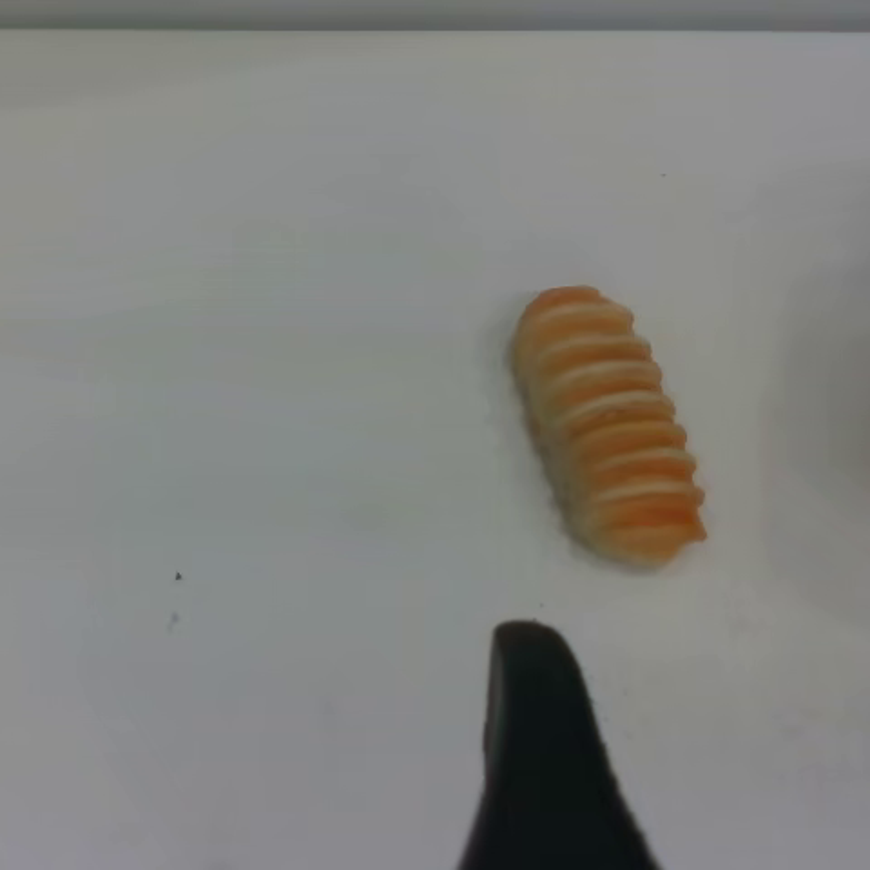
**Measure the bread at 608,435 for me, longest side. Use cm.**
14.4 cm

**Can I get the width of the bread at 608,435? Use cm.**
6.2 cm

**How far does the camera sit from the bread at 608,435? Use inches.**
19.8 in

